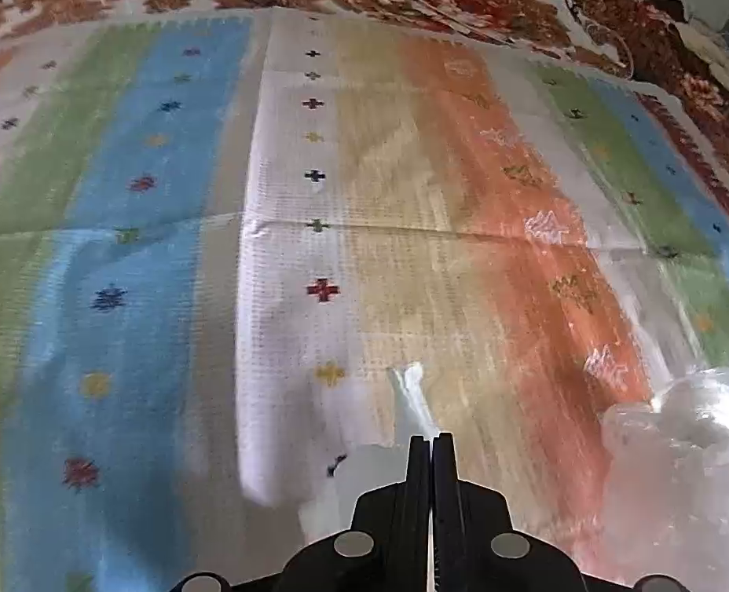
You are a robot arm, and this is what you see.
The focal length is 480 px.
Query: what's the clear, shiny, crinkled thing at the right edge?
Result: It looks like a crumpled piece of clear plastic, maybe a bag or wrapper.
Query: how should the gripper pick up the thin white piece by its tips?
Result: pinch it gently, avoid snagging the fabric underneath
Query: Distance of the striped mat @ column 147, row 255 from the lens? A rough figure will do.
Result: 0.31 m.
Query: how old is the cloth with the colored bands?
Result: can't tell from the photo
